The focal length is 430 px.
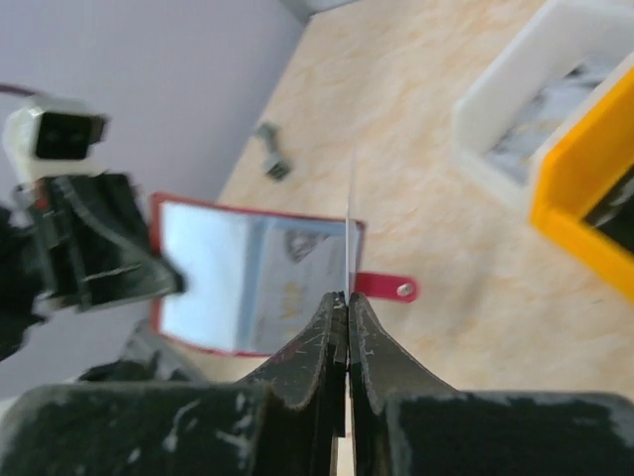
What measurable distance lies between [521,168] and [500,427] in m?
0.420

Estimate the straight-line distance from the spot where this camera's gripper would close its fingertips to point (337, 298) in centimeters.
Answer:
1.7

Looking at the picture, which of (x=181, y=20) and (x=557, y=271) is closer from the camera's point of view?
(x=557, y=271)

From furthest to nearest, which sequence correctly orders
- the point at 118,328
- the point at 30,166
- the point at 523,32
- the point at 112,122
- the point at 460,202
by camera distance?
the point at 118,328, the point at 112,122, the point at 460,202, the point at 523,32, the point at 30,166

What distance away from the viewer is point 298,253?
0.291 m

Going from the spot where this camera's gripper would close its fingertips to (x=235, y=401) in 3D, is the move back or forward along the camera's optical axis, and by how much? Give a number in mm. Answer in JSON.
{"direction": "back", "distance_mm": 115}

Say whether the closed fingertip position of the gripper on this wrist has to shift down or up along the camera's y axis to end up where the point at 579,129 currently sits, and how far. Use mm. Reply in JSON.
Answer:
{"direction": "up", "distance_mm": 103}

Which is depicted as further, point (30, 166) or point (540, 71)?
point (540, 71)

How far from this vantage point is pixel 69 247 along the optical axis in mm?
321

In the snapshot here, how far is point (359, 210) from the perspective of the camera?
1.819ft

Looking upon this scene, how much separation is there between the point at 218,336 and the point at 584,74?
40.2cm

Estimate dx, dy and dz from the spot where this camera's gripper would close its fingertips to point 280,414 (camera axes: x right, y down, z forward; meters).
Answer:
(-0.014, -0.006, -0.109)

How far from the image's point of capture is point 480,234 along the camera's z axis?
415 millimetres

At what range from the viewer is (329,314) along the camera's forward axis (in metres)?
0.115

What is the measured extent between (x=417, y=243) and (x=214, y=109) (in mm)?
569

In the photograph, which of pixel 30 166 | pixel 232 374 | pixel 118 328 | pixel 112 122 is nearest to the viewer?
pixel 30 166

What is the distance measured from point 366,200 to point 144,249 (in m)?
0.311

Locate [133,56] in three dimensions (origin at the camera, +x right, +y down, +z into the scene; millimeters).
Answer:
(-313, -312, 766)

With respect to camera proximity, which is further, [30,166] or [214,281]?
[30,166]

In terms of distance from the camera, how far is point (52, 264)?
1.053 ft

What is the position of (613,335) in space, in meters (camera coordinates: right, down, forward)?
(0.224, 0.074, 0.301)

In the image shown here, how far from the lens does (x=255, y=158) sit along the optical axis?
31.75 inches

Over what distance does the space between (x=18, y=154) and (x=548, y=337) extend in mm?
432

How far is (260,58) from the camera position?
90.3cm

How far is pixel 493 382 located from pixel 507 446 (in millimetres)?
365

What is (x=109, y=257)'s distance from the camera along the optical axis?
31.8cm

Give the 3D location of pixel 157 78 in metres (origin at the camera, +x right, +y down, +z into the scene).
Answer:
(-0.284, -0.284, 0.794)
